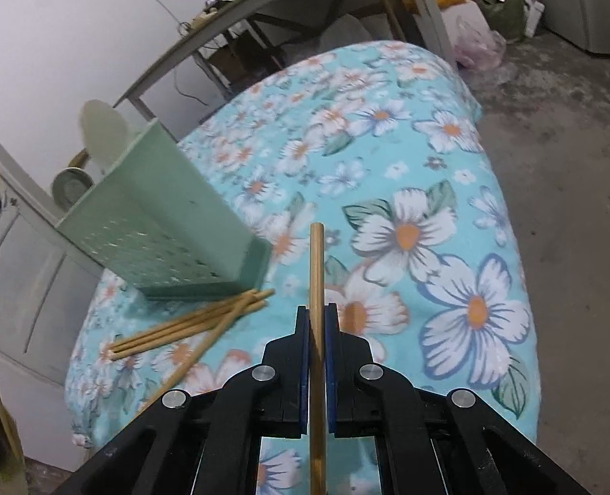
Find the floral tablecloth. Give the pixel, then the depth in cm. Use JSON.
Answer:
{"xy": [409, 160], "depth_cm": 20.9}

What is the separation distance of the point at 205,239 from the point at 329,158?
13.9 centimetres

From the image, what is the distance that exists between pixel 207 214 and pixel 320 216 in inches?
3.41

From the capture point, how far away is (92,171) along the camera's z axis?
4.074 feet

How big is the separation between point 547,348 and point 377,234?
560 mm

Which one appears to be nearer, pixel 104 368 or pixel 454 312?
pixel 454 312

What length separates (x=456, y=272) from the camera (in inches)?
5.81

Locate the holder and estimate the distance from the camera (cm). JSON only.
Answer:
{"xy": [161, 227], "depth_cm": 17.2}

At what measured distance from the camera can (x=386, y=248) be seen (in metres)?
0.181

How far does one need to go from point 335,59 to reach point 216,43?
1483mm

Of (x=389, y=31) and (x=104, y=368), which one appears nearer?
(x=104, y=368)

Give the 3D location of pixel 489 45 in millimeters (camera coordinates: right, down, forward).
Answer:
(836, -941, 913)

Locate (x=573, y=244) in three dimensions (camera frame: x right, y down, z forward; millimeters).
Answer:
(660, -6, 499)

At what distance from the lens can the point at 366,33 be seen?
103.3 cm

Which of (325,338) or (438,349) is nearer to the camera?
(325,338)

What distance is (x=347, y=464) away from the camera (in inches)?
4.70

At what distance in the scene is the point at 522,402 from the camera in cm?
9.8

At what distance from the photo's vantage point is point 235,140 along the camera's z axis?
0.435m

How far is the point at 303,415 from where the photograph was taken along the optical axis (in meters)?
0.066
